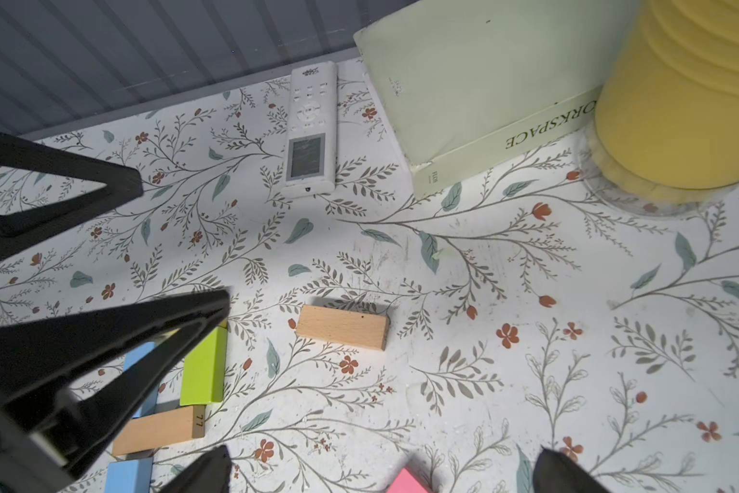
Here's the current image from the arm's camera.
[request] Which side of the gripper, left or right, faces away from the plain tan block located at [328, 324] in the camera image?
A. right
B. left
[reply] A
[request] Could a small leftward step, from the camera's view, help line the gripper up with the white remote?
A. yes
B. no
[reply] A
